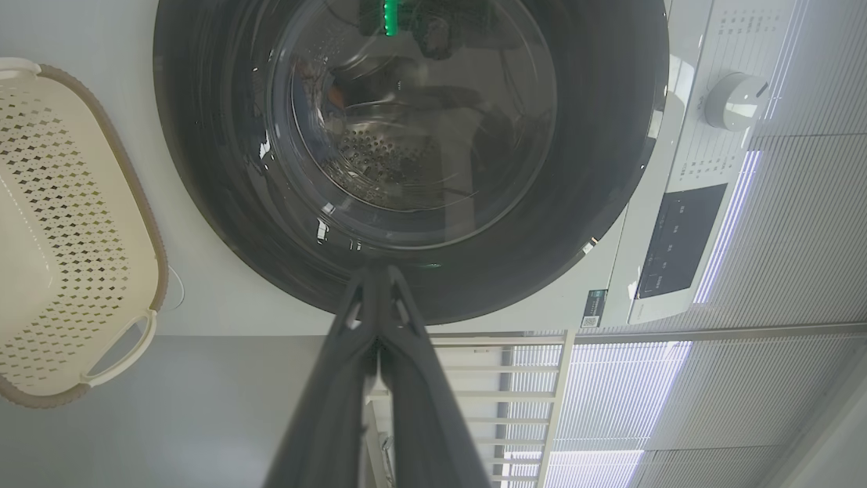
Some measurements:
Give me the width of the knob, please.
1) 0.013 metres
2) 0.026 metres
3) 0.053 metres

3)

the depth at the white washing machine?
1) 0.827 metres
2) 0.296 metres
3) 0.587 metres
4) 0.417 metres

4)

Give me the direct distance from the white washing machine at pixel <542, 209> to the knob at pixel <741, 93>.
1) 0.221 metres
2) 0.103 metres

1)

